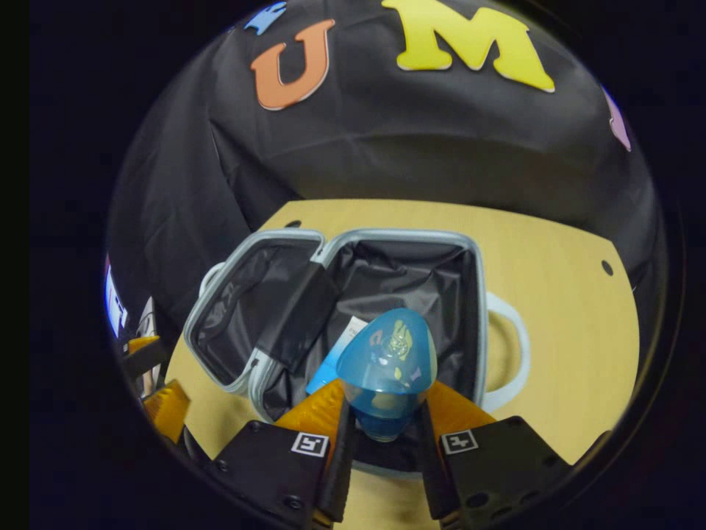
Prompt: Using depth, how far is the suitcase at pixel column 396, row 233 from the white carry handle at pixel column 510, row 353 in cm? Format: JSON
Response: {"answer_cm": 27.5}

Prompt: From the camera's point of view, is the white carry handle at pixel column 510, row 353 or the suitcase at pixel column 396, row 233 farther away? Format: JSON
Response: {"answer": "suitcase"}

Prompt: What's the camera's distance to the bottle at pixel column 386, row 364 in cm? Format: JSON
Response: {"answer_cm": 8.0}

